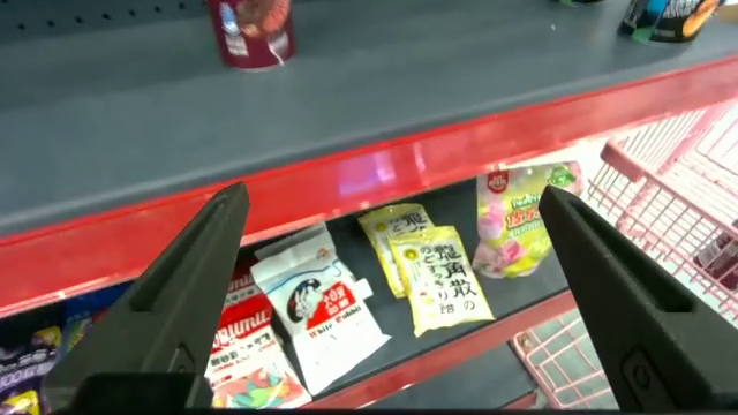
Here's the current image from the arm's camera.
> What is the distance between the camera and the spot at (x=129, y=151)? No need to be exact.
~24 centimeters
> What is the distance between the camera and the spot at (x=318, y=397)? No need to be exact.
~53 centimeters
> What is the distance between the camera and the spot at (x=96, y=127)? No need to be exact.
~27 centimeters
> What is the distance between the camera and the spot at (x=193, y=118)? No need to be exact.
~27 centimeters
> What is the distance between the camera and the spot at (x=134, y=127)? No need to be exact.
~26 centimeters
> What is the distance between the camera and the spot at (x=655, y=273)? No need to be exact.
~9 centimeters
